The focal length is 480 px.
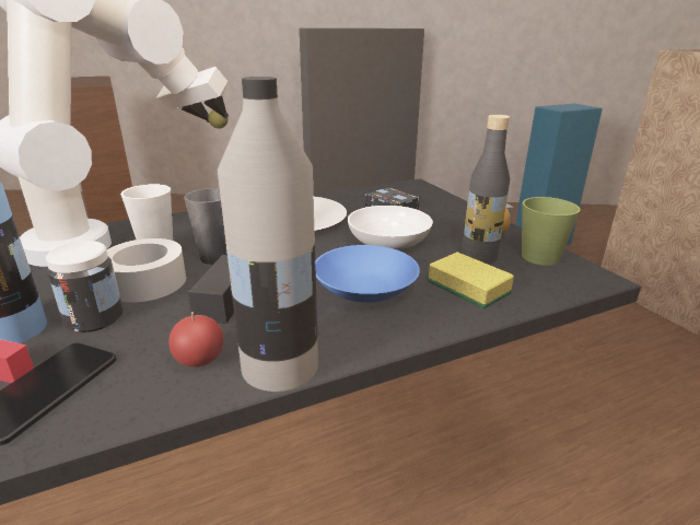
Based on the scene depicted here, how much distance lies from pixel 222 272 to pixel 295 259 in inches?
9.46

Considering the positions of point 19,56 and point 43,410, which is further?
point 19,56

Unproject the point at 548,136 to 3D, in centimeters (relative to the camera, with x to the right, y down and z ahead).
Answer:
(99.0, -63.0, 239.7)

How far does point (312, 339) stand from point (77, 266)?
29.9cm

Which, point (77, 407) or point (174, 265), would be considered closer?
point (77, 407)

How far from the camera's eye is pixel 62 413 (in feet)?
1.589

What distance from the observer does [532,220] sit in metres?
0.762

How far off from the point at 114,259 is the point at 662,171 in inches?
81.24

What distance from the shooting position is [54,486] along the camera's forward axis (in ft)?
1.440

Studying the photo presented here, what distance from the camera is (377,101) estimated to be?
9.069 ft

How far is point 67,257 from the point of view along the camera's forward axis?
57.7 centimetres

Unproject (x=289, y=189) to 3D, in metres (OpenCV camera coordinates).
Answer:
(-0.054, -0.064, 0.424)

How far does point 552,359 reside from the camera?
1800 millimetres

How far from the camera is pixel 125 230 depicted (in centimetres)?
91.0

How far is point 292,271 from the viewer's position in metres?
0.459

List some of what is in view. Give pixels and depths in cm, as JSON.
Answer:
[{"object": "box", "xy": [392, 198], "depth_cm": 100.3}, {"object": "bowl", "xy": [366, 272], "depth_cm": 75.1}, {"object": "cup", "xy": [207, 223], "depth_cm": 74.5}]

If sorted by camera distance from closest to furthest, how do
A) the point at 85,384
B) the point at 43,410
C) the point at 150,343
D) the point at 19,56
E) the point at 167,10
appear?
the point at 43,410 → the point at 85,384 → the point at 150,343 → the point at 19,56 → the point at 167,10

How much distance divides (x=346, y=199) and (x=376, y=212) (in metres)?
0.182
